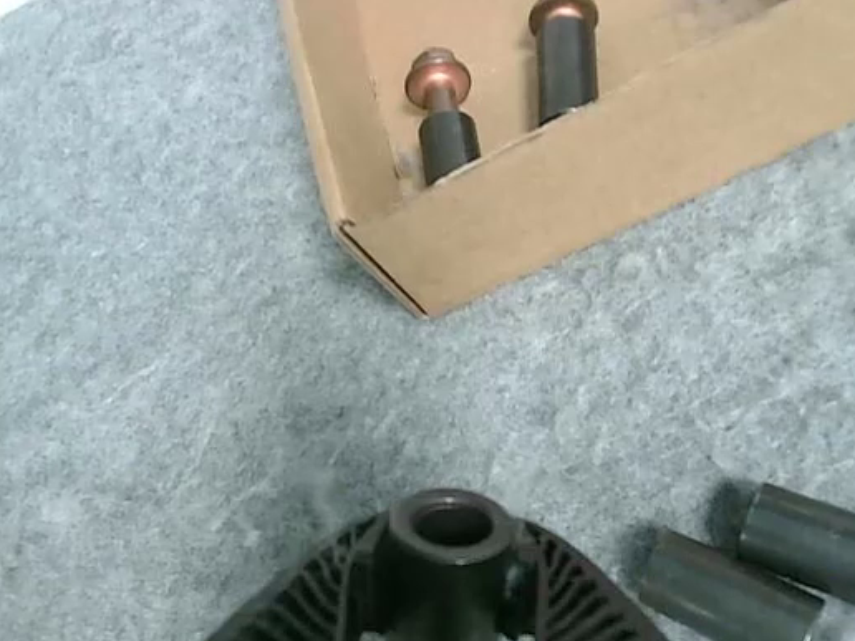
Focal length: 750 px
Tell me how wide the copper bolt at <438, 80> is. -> Approx. 1.9 centimetres.
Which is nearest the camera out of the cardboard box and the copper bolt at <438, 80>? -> The cardboard box.
